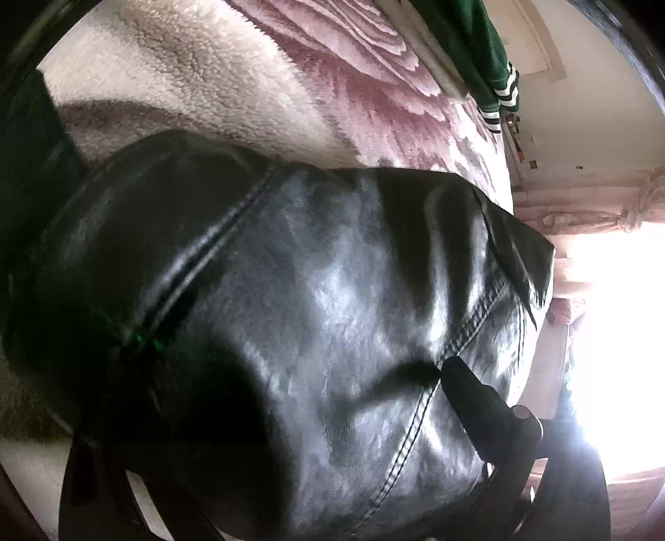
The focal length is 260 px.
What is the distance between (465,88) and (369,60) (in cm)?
23.1

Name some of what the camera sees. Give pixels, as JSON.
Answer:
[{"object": "green striped-cuff garment", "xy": [477, 54]}, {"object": "plush fleece blanket", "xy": [258, 83]}]

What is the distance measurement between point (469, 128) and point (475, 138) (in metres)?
0.027

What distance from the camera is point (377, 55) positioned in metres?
0.177

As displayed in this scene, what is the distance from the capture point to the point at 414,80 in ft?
0.737

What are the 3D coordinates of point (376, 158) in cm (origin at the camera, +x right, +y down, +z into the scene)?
(3.1, -7.7, 16.5)

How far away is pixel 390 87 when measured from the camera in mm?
187

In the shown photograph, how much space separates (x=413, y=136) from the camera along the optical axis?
20.5 cm

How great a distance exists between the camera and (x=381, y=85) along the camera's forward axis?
17.9 centimetres

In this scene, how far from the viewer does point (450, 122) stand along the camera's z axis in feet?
0.940

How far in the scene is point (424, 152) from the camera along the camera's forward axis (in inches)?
8.58

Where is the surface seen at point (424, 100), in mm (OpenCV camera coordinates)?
(107, -195, 236)

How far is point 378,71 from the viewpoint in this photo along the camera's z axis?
0.578 ft
